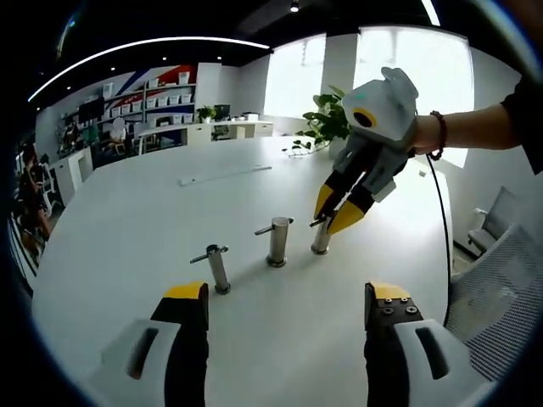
1. Figure out whether point column 220, row 102 or point column 342, row 136 is nearer the camera. Answer in a sentence.
Comparing how far point column 342, row 136 and point column 220, row 102 are from the camera, the nearer is point column 342, row 136.
2. Point column 413, row 190 and point column 275, row 215: which one is nearer to the camera? Answer in a sentence.
Point column 413, row 190 and point column 275, row 215 differ in depth, and the closer of them is point column 275, row 215.
3. Find out if point column 240, row 83 is farther than 200 centimeters from the camera
Yes
4. Seen from the camera, which is farther off, point column 383, row 168 or point column 196, row 191? Answer in a sentence.
Comparing point column 196, row 191 and point column 383, row 168, the more distant object is point column 196, row 191.
5. Point column 413, row 190 is how far from point column 196, row 191? Answer in a sentence.
Taking depth into account, point column 196, row 191 and point column 413, row 190 are 74.9 centimeters apart.
